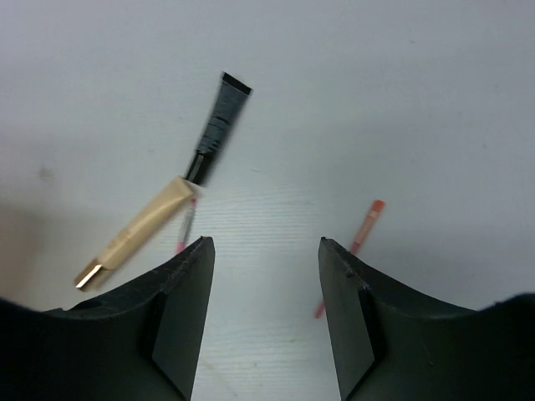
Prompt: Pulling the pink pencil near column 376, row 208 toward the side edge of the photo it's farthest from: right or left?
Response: left

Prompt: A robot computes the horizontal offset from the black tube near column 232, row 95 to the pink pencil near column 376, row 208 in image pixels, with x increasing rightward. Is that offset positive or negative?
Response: positive

